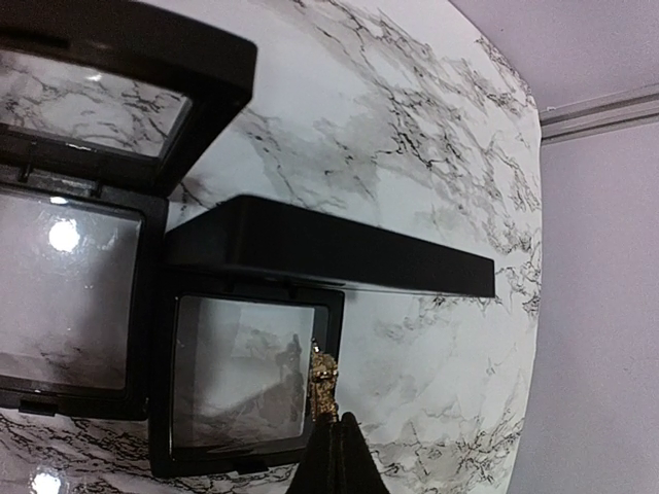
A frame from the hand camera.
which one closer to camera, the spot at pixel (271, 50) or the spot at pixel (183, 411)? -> The spot at pixel (183, 411).
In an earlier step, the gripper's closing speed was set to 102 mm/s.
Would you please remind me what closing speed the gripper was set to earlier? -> The gripper's closing speed was set to 102 mm/s.
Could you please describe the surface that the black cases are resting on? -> They are resting on a white surface with a grey, marble-like veined pattern.
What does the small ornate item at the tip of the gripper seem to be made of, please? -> Gold-coloured metal
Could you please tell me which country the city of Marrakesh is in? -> Morocco
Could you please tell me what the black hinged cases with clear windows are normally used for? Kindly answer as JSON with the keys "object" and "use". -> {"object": "black hinged case with clear windows", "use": "holding and displaying small items"}
